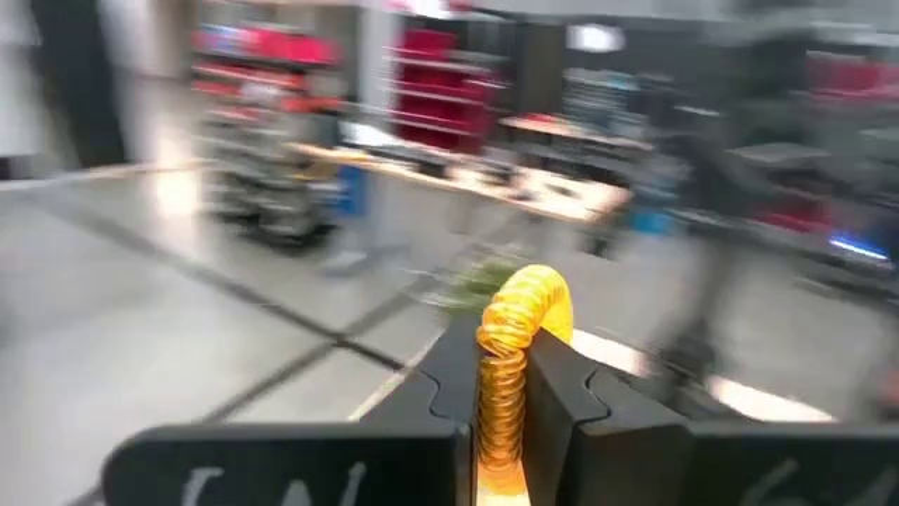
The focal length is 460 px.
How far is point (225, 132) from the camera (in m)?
3.045
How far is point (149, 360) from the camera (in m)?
2.037
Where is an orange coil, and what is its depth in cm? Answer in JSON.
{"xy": [528, 307], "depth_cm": 9.1}
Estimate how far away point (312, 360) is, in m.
2.140
